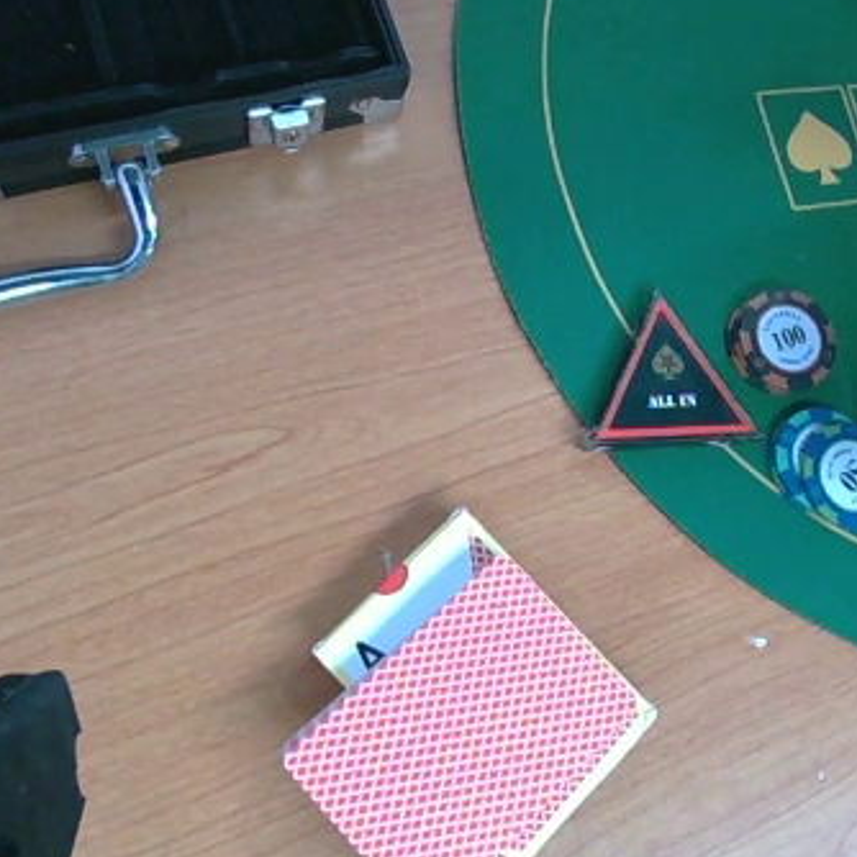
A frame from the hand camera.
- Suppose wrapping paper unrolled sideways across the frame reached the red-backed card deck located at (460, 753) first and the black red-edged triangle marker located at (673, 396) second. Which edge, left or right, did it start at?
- left
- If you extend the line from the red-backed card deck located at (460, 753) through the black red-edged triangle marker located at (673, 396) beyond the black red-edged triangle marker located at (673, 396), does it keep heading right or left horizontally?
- right
